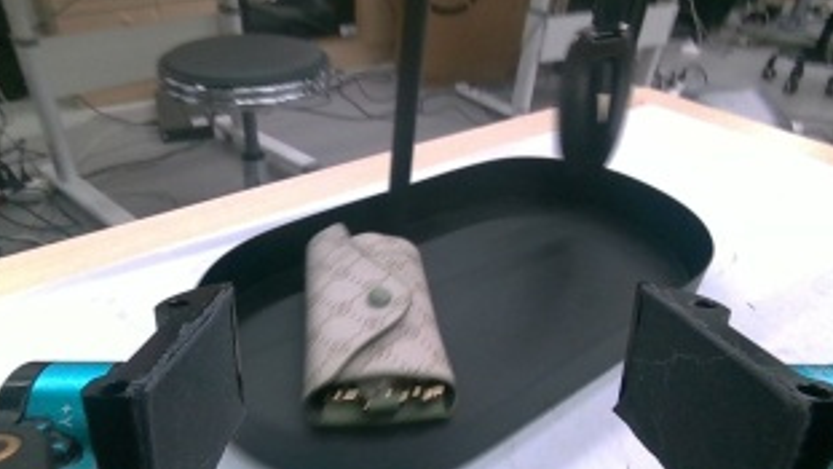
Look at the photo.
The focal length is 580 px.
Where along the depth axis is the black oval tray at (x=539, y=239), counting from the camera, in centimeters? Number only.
36.6
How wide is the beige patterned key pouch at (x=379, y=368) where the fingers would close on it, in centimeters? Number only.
5.7
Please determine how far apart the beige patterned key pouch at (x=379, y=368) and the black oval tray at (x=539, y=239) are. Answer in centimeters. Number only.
18.1
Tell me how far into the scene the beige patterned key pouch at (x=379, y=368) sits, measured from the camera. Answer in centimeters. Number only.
23.3
